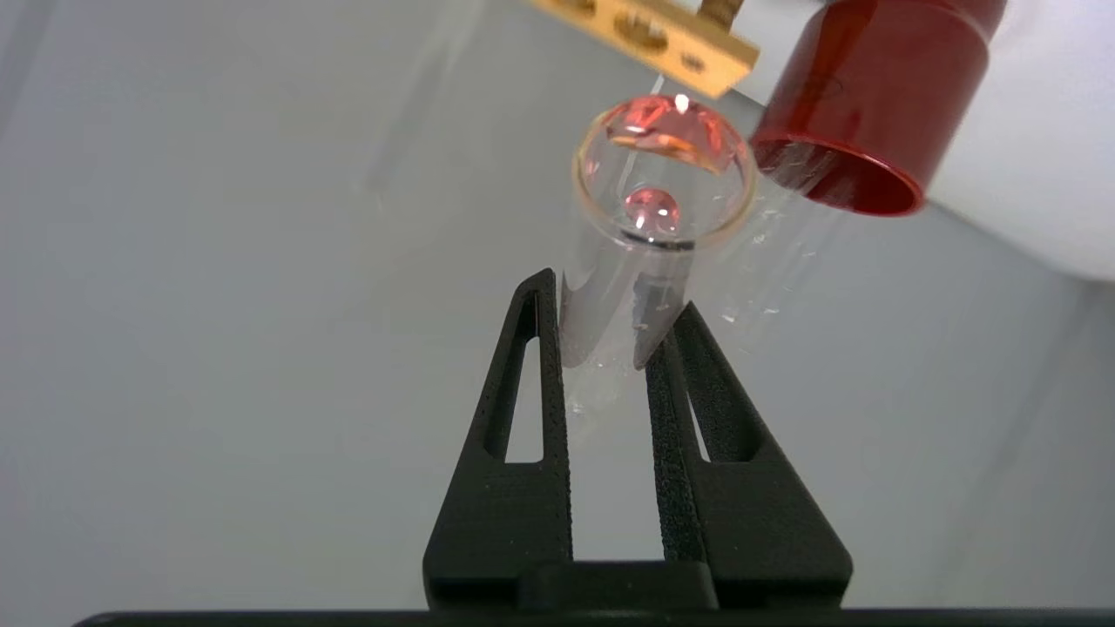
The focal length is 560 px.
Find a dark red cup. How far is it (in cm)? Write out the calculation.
Pixel: (861, 114)
Edge pixels: (796, 46), (958, 124)
Apparent size = √((958 − 796)² + (124 − 46)²) = 180 px
True size ≈ 7.4 cm
Distance = focal length × true size / apparent size = 560 × 7.4 / 180 = 23.0 cm
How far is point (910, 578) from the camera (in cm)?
50.1
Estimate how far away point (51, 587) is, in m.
0.424
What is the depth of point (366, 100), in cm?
40.0
